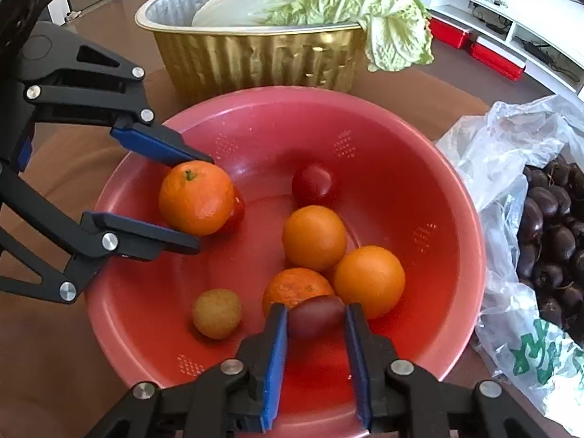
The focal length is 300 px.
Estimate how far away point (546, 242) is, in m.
0.167
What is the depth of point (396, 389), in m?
0.071
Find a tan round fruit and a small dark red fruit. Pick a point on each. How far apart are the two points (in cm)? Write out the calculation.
Tan round fruit: at (217, 311), depth ≈ 13.7 cm
Small dark red fruit: at (314, 184), depth ≈ 18.0 cm
Offset across the image ≈ 8.3 cm
Depth offset = 18.0 − 13.7 = 4.3 cm
Straight-line distance = √(offset across the image² + depth offset²) = √(8.3² + 4.3²) = 9.3 cm
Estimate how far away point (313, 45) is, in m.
0.178
